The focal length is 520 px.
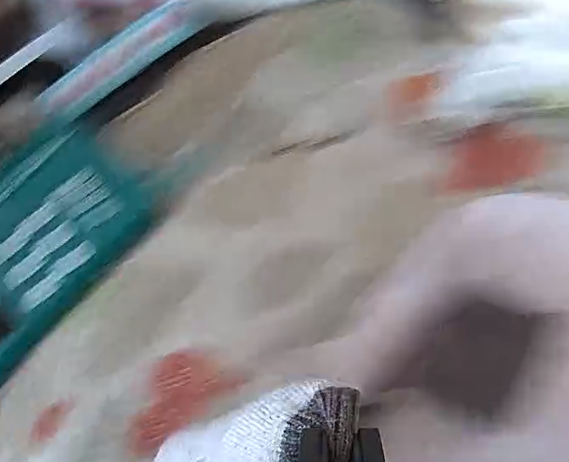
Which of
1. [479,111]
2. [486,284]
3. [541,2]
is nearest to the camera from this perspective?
[486,284]

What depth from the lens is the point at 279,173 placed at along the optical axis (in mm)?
498

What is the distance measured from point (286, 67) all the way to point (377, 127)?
198mm

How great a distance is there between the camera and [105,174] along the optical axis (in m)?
0.51

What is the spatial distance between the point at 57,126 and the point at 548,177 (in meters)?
0.51

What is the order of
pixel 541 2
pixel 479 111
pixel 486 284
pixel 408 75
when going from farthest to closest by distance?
pixel 408 75 > pixel 479 111 > pixel 541 2 > pixel 486 284

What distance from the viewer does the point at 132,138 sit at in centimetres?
58.2

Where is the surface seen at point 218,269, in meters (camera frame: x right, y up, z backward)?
(-0.055, -0.031, -0.434)

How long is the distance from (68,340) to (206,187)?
202 millimetres

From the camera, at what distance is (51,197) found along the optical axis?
1.657 ft

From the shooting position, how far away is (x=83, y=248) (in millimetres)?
478

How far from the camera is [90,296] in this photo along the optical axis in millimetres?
472

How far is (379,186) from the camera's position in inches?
17.09

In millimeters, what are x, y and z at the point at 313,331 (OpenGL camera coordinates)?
(19, -68, -349)

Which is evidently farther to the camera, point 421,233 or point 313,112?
point 313,112

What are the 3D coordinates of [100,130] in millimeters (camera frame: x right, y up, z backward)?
(-223, 125, -599)

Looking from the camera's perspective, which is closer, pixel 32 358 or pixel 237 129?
pixel 32 358

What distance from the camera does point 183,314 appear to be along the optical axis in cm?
41.2

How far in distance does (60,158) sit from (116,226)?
117 mm

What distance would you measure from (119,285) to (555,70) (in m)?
0.43

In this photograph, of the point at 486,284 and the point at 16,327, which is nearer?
the point at 486,284

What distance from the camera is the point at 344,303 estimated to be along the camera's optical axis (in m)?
0.36

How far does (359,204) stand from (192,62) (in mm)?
338
